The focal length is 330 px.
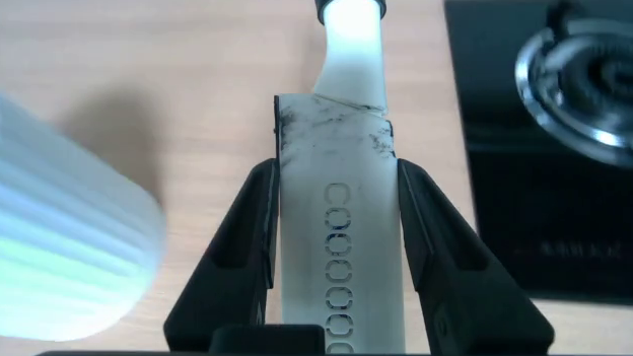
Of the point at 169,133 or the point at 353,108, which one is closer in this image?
the point at 353,108

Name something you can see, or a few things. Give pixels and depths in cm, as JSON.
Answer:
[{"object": "knife blade", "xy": [338, 169], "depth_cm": 13.0}]

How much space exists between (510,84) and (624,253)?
0.220m

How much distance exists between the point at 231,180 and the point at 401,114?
223 millimetres

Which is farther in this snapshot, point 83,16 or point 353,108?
point 83,16

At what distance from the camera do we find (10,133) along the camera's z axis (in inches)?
8.06

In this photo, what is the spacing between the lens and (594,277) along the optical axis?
298mm

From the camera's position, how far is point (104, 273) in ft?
0.900

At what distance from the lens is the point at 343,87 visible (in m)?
0.144

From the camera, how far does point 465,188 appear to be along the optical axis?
0.354 m

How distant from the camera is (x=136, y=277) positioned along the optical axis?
309 millimetres

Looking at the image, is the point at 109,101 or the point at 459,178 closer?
the point at 459,178

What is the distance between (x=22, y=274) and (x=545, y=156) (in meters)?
0.477

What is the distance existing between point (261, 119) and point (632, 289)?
0.419 metres

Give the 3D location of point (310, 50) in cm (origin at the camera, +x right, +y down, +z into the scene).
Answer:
(-0.9, -18.9, 48.9)

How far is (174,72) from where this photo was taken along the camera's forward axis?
0.500 meters

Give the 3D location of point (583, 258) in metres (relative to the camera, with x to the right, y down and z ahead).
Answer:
(0.249, 0.075, 0.307)

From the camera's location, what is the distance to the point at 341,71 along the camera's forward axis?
14.6 centimetres
